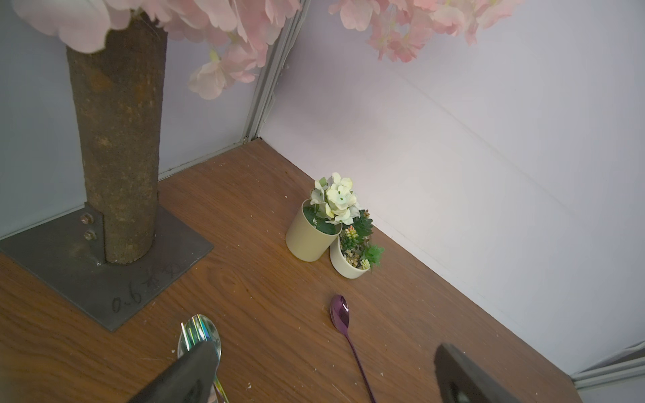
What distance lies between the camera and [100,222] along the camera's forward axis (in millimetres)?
216

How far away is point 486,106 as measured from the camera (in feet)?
1.478

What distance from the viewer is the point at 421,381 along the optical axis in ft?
1.296

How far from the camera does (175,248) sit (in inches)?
12.27

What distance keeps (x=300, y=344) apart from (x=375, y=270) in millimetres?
245

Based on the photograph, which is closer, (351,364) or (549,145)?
(351,364)

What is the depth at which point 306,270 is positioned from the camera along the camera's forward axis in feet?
1.338

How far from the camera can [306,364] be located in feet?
1.027

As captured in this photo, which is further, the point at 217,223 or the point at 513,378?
the point at 513,378

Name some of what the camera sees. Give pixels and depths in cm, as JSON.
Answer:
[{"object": "shiny spoon", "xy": [200, 331], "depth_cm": 25.2}]

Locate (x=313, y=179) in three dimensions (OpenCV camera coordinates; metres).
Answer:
(-0.025, -0.097, 0.632)

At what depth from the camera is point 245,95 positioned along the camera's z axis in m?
0.506

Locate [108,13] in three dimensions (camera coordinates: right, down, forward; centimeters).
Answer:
(-7.7, -6.8, 8.1)

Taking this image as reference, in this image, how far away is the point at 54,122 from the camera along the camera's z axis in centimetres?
24.0

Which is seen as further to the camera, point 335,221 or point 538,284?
point 538,284

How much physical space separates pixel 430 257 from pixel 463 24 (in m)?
0.551

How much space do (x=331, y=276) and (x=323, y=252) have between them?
0.050m

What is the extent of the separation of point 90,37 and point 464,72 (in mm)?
545
